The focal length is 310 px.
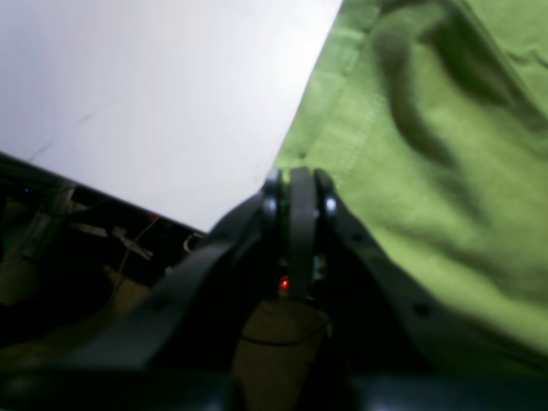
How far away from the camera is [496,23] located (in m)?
0.143

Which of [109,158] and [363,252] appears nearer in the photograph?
[363,252]

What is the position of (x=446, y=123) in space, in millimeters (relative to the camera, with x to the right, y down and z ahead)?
(79, -38, 137)

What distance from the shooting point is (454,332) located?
2.19 inches

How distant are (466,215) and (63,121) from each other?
193mm

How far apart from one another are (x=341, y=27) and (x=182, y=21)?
7.8cm

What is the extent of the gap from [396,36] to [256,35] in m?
0.067

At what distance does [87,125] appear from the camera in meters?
0.152

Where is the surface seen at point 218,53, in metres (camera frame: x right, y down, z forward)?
(-0.026, -0.073, 0.151)

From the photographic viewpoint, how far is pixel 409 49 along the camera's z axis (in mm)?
140

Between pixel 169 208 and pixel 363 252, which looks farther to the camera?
pixel 169 208

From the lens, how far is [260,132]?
14.6 centimetres

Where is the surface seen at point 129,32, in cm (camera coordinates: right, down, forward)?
(-7.0, -8.5, 15.6)

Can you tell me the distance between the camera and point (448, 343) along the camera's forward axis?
5.3cm

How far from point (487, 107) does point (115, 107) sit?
6.91 inches

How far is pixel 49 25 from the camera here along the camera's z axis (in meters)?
0.161

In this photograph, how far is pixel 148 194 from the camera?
14.6 cm

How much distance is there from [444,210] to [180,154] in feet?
0.403

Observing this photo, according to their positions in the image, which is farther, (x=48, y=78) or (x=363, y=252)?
(x=48, y=78)

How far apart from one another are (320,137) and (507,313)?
0.114 meters

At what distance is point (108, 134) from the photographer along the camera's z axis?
0.151 m
